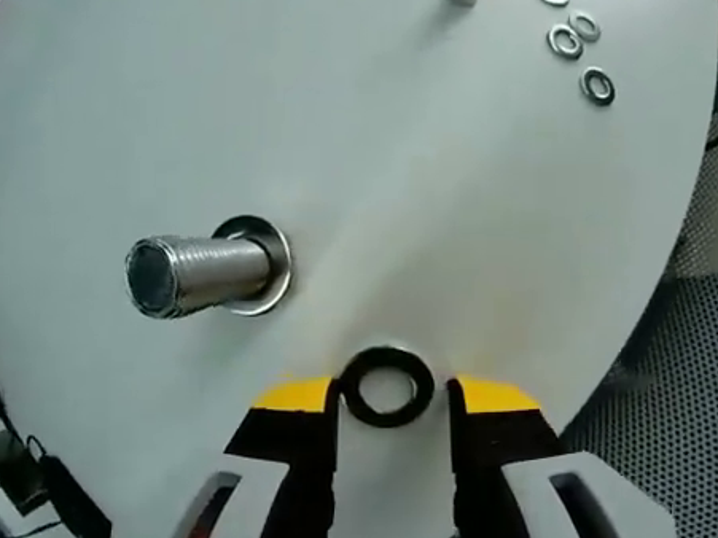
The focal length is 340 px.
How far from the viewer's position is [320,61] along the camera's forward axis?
0.124 meters

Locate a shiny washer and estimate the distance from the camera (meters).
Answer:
(269, 263), 0.116 meters

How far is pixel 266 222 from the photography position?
4.60 inches

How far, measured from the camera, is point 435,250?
12.4cm

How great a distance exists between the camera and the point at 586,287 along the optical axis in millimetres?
117

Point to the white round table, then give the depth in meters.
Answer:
(257, 50), 0.126 meters

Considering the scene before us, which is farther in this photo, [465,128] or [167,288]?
[465,128]

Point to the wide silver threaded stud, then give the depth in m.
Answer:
(196, 276), 0.071 m

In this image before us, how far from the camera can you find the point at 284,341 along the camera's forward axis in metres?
0.132

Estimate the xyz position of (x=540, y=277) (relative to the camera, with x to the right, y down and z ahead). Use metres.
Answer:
(0.071, 0.005, 0.120)

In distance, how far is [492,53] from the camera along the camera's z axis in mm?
115

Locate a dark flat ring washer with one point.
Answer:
(387, 385)

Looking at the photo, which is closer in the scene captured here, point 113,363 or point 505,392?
point 505,392

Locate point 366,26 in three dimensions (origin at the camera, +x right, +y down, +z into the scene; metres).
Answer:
(0.001, -0.106, 0.120)

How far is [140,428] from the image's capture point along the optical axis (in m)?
0.147

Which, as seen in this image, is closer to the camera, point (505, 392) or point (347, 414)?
point (505, 392)

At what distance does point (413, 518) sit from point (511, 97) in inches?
7.85

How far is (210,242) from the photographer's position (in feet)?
0.280

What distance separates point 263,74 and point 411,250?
100 millimetres

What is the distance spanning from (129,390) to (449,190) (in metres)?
0.191

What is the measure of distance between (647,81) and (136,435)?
34.2cm
